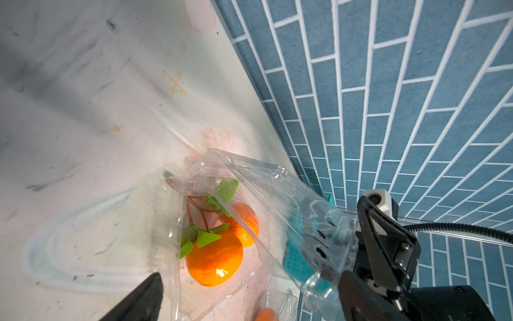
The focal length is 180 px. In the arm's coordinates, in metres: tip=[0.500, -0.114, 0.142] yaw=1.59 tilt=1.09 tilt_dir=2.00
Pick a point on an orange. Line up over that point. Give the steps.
Orange: pixel (214, 261)
Going straight down, the gripper lands at: (125, 226)
Error right in the image ≈ 0.050 m
Error up in the image ≈ -0.041 m
Image right, in the arm's axes = (cos(yaw), sin(yaw)) = (cos(1.59), sin(1.59)) = (-0.019, 1.000)
Image up, in the arm's axes = (-sin(yaw), cos(yaw)) = (-1.000, -0.019)
Move = error right × image right + error up × image up = 0.050 × (-0.019, 1.000) + (-0.041) × (-1.000, -0.019) = (0.040, 0.051) m
Goal = tip + move = (0.500, -0.114) + (0.040, 0.051) = (0.540, -0.063) m
Distance to move = √(0.040² + 0.051²) = 0.065 m
Already lined up (within 0.02 m)? 0.065 ≥ 0.02, so no
